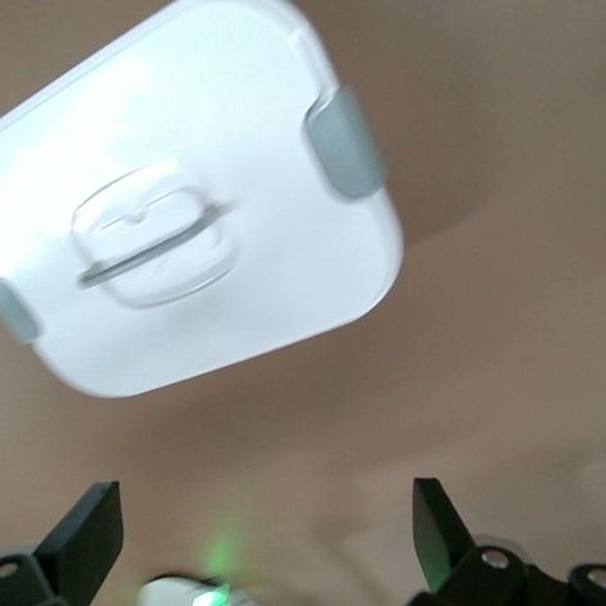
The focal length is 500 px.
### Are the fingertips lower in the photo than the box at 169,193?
yes

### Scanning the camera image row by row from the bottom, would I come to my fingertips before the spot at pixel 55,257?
yes

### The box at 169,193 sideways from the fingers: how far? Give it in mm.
left 79 mm

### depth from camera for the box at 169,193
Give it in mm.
around 348 mm

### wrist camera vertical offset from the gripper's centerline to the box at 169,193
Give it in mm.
up 119 mm

